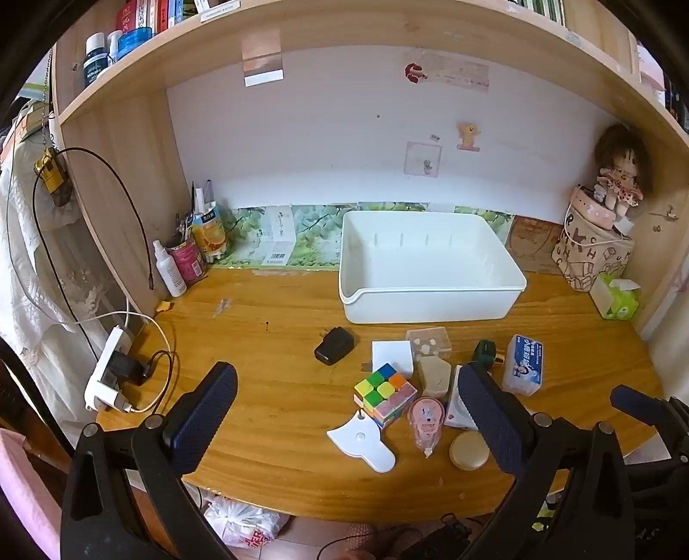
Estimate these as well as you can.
Operator: How far does the spot at pixel <234, 126> sit from the multicoloured plastic puzzle cube located at <384, 393>?
Robot: 563 millimetres
Operator: which one closer to camera, the spot at pixel <325, 236> or the multicoloured plastic puzzle cube located at <384, 393>?
Robot: The multicoloured plastic puzzle cube located at <384, 393>
Operator: Say which is nearer to the lens: the spot at pixel <480, 466> or the spot at pixel <375, 206>.
Robot: The spot at pixel <480, 466>
Operator: Which is closest to the camera between the spot at pixel <526, 394> and the spot at pixel <474, 494>?
Robot: The spot at pixel <474, 494>
Operator: camera to the spot at pixel <215, 294> distance pls
Robot: 506 millimetres
Operator: How far is the spot at pixel <215, 294> located from the spot at pixel <325, 236>?
Robot: 282 millimetres
Operator: Range to the spot at pixel <234, 126>?
Robot: 445 millimetres
Operator: Please determine how far apart the spot at pixel <375, 206> and the spot at pixel <480, 466> are.
Robot: 515 millimetres
